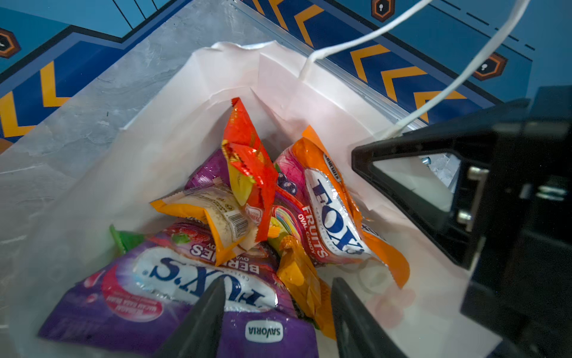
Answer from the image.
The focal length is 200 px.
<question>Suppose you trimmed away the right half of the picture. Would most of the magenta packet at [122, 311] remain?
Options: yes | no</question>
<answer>yes</answer>
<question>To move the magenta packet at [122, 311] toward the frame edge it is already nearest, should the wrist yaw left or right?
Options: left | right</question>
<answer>right</answer>
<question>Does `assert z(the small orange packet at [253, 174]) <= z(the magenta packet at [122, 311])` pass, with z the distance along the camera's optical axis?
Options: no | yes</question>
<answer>no</answer>
